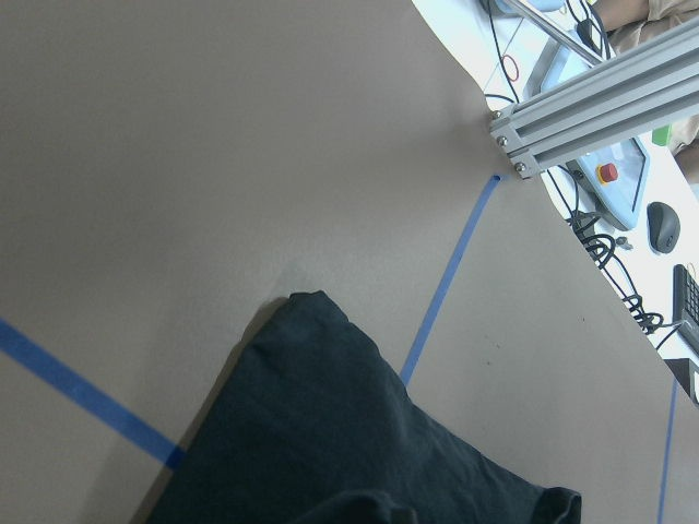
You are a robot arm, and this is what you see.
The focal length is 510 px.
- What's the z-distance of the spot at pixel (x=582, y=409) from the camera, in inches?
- 19.5 inches
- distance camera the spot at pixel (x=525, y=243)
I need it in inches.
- 19.3 inches
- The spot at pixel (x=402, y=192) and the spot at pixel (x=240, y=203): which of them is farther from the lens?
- the spot at pixel (x=402, y=192)
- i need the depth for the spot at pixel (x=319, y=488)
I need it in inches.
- 11.4 inches
